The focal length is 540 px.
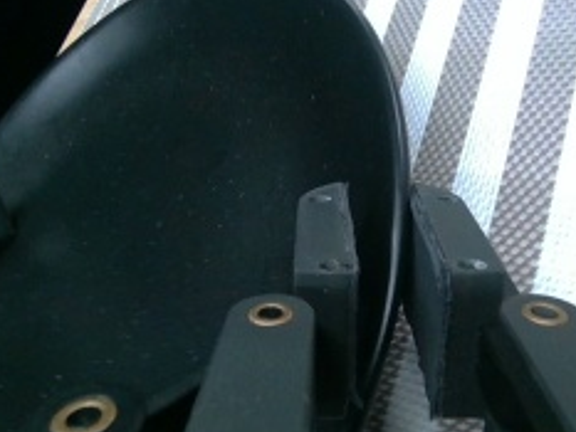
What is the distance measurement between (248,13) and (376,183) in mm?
99

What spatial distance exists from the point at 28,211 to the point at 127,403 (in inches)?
7.27

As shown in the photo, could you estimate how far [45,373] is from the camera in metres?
0.191

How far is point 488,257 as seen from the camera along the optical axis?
0.238 feet

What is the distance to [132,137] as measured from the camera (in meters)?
0.209

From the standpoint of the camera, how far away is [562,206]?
0.345ft

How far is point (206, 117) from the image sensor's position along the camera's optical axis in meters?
0.186

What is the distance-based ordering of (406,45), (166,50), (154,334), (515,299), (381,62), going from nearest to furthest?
(515,299) → (381,62) → (406,45) → (154,334) → (166,50)

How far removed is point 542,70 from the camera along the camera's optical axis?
4.71 inches

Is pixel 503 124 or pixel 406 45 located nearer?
pixel 503 124

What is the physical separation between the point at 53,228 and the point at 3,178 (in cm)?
3.5

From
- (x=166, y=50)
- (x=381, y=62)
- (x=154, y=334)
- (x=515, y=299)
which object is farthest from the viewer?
(x=166, y=50)

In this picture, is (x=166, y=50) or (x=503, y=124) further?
(x=166, y=50)

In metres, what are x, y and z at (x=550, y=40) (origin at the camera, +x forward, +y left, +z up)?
(0.121, -0.062, 0.042)

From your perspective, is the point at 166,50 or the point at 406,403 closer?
the point at 406,403

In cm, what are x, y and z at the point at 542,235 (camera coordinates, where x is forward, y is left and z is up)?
(10.5, -5.2, -0.4)

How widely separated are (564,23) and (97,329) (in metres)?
0.168

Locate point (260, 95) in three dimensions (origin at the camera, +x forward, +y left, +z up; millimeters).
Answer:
(168, 8, 38)

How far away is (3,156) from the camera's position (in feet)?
0.753

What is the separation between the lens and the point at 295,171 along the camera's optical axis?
0.145 metres

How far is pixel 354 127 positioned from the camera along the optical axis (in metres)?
0.114

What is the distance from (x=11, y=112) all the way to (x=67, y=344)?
10.4 centimetres

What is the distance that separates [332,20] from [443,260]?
7.8 centimetres
